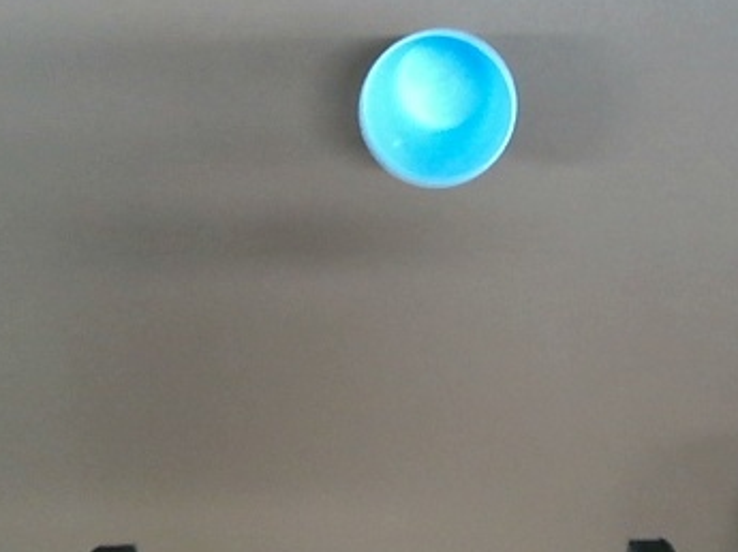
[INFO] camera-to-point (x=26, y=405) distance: 586 millimeters
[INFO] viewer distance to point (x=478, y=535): 594 millimeters
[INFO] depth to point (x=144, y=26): 480 millimeters
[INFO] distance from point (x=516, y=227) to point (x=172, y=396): 258 millimeters
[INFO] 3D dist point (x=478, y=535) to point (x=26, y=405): 326 millimeters
